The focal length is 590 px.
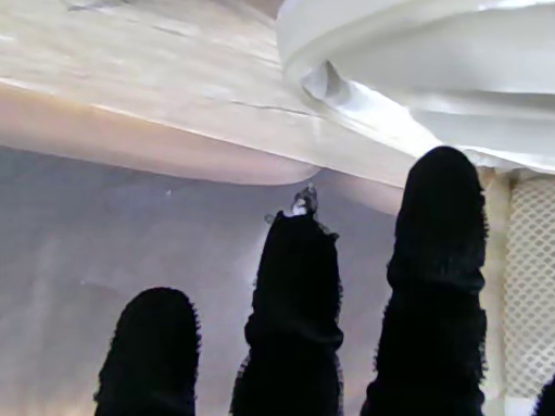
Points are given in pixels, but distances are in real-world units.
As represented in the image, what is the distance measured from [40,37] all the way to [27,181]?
0.525ft

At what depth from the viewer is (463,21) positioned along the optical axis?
100mm

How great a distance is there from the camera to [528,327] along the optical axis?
217mm

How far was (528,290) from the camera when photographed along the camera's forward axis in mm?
218

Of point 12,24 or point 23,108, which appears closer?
point 12,24

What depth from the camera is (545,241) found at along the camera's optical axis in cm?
21.7

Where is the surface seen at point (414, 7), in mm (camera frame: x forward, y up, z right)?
(100, 35, 24)

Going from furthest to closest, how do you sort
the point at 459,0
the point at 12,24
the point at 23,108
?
the point at 23,108 > the point at 12,24 > the point at 459,0

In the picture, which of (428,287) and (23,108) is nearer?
(428,287)

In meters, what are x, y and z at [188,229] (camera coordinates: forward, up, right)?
(0.435, -0.015, -0.060)

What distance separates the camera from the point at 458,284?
0.388ft

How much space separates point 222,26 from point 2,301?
253mm

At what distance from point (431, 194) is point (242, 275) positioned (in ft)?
1.15

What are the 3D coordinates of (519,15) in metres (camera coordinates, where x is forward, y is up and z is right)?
(0.095, 0.033, 0.041)

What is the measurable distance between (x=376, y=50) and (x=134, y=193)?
31.5 centimetres

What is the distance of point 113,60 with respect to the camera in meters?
0.24

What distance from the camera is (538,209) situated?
0.22m

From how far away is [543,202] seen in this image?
220 millimetres

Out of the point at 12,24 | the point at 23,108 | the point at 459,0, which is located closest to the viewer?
the point at 459,0

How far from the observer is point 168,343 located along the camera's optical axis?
130 mm

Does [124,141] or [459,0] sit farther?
[124,141]

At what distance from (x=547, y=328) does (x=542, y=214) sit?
4.4 centimetres
